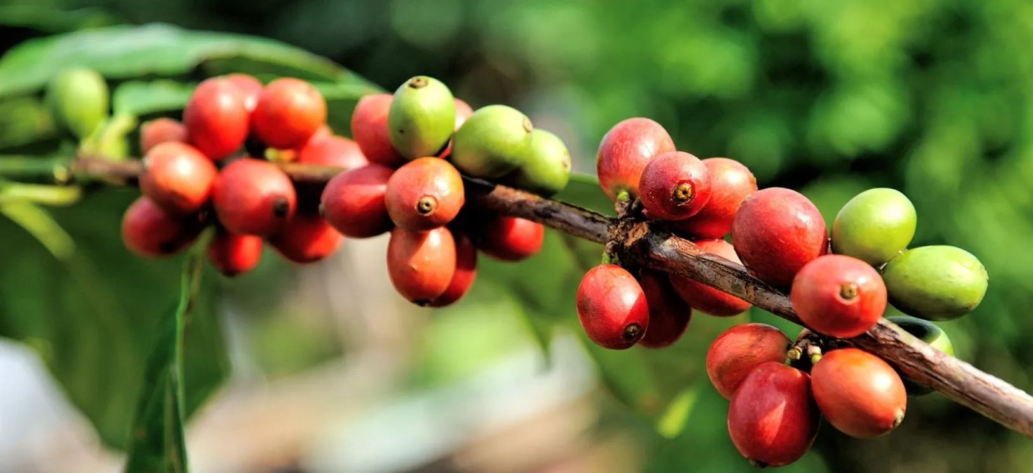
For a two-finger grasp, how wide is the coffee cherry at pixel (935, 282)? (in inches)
0.4 in

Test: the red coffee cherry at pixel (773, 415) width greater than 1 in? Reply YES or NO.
NO

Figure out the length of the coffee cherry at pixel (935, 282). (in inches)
0.6 in

